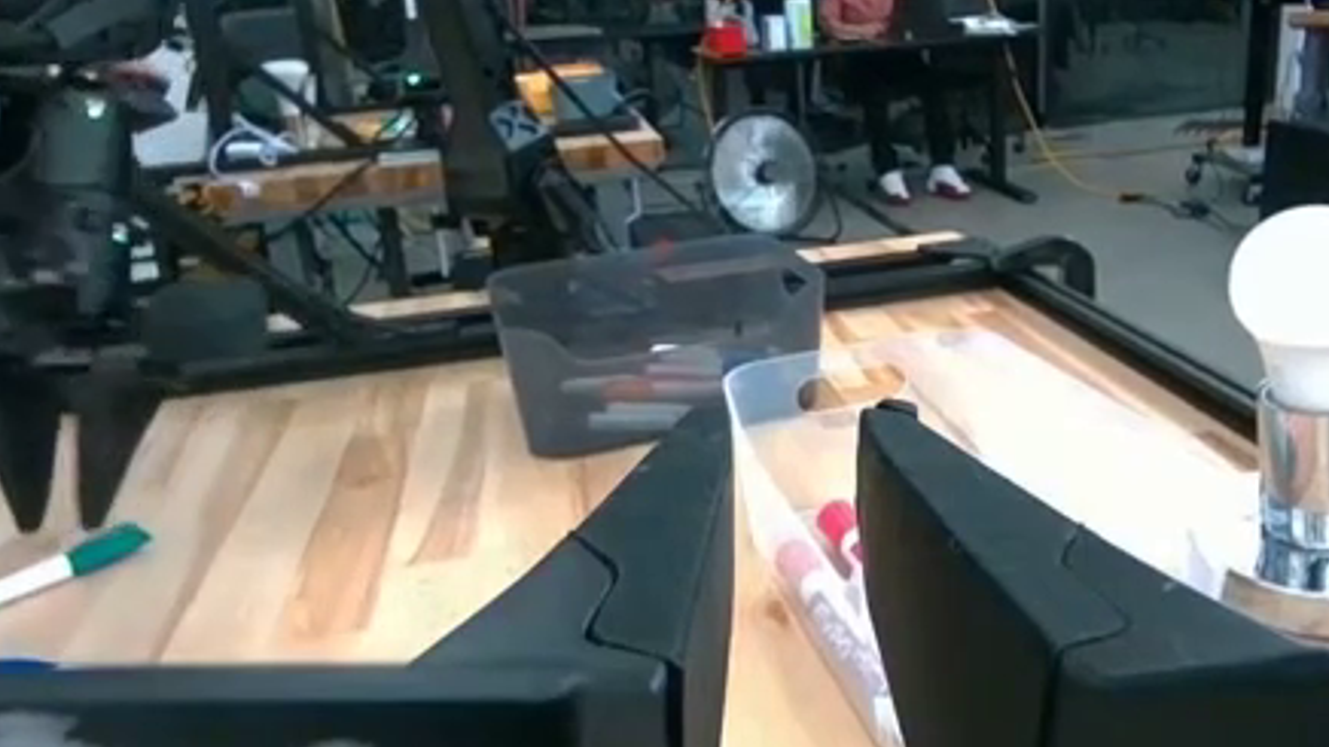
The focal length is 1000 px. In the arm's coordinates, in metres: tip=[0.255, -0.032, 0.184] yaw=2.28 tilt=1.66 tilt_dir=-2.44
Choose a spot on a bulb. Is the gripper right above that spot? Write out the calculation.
Bulb: at (1315, 263)
Going straight down, the gripper lands: below the image
Error right in the image ≈ 0.200 m
Error up in the image ≈ 0.249 m
Image right, in the arm's axes = (cos(yaw), sin(yaw)) = (cos(2.28), sin(2.28)) = (-0.651, 0.759)
Image up, in the arm's axes = (-sin(yaw), cos(yaw)) = (-0.759, -0.651)
Move = error right × image right + error up × image up = 0.200 × (-0.651, 0.759) + 0.249 × (-0.759, -0.651) = (-0.319, -0.010) m
Target = tip + move = (0.255, -0.032) + (-0.319, -0.010) = (-0.064, -0.042) m
Distance to move = √((-0.319)² + (-0.010)²) = 0.319 m
Lined up (within 0.02 m)? 0.319 ≥ 0.02, so no
